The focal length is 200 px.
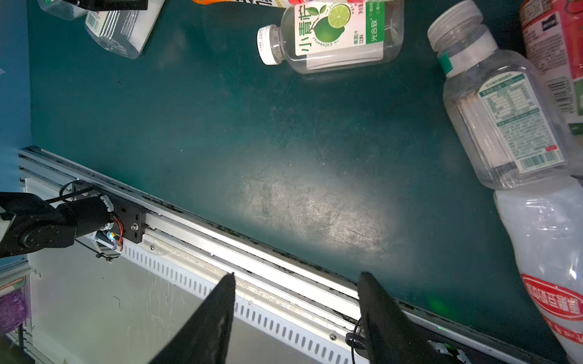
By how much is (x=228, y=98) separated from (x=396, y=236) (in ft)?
0.972

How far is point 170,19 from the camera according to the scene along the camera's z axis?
12.88 inches

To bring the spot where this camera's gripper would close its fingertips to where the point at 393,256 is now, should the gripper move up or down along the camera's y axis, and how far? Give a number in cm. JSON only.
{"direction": "down", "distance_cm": 5.7}

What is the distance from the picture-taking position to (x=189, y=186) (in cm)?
35.5

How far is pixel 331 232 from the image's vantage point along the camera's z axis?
0.940 feet

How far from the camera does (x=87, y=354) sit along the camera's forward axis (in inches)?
20.10

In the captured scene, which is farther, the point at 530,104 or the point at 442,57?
the point at 442,57

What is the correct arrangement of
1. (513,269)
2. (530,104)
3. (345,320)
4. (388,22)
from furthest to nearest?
(345,320) > (513,269) > (388,22) > (530,104)

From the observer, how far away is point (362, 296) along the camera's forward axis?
0.087 metres

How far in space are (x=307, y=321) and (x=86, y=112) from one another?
55.7 cm

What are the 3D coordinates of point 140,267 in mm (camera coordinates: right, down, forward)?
(-311, 189, 415)

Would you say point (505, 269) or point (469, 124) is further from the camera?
point (505, 269)

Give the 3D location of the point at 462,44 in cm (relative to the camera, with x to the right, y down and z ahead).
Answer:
(15.7, -10.7, 18.9)

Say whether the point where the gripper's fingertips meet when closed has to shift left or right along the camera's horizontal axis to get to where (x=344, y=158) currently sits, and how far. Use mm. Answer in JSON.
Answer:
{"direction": "right", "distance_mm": 69}

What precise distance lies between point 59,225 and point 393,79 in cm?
51.5

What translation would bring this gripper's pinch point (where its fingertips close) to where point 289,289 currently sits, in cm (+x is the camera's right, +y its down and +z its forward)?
(-0.5, 12.7, 22.4)

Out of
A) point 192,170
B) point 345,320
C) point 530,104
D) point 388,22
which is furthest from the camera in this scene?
point 192,170

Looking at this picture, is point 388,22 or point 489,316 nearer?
point 388,22

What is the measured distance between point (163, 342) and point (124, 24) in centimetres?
54.8

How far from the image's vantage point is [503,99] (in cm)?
16.6

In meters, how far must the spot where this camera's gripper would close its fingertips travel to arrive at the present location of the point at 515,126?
0.209

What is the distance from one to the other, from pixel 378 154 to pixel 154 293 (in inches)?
19.12

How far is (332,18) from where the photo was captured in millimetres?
215

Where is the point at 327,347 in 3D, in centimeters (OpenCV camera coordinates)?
(5.2, 25.2, 30.6)

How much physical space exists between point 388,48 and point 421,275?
0.253 meters

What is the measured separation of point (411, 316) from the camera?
265 millimetres

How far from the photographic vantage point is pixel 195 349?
0.199 feet
